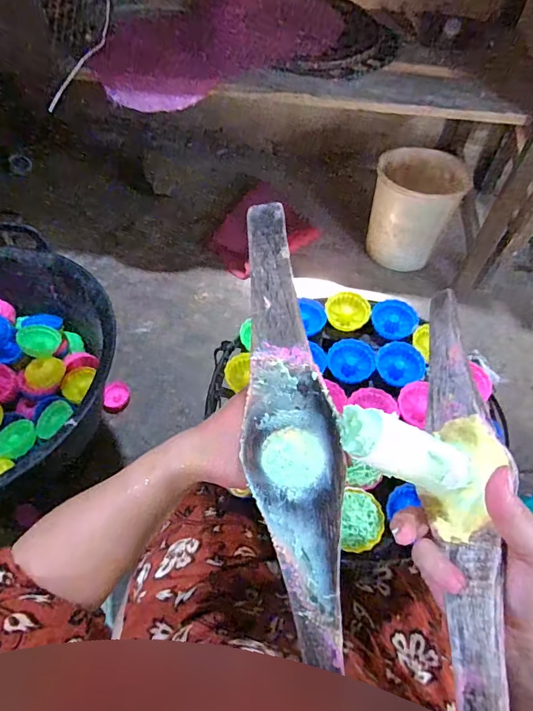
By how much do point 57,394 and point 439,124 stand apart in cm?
131.4

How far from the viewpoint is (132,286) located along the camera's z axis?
3.802 feet

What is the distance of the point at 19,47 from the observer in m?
0.901

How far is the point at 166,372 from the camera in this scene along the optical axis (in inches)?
41.77

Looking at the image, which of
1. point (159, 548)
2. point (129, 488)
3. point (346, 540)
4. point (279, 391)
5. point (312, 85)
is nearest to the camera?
point (279, 391)

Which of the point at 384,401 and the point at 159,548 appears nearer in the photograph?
the point at 384,401

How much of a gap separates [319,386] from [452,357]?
0.135 m

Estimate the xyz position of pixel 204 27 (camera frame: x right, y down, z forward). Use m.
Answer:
(-0.141, -0.740, 0.979)

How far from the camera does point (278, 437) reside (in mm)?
265

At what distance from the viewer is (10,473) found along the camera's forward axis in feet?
1.619

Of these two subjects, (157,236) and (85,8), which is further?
(157,236)

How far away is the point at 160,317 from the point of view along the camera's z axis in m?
1.119

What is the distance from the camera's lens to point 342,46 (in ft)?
3.041

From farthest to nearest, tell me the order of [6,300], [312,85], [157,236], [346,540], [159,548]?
[157,236]
[312,85]
[6,300]
[159,548]
[346,540]

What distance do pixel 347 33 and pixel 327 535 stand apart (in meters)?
1.053

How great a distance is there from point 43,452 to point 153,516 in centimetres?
25.2

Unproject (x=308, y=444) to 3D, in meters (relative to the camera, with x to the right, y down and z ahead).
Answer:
(0.026, 0.055, 0.264)

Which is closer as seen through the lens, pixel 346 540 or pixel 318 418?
pixel 318 418

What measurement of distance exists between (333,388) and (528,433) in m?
0.641

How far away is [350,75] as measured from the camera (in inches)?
35.02

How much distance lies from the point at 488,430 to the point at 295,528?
0.141 meters

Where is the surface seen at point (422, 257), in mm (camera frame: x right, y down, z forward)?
(421, -264, 1167)

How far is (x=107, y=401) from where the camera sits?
932 millimetres
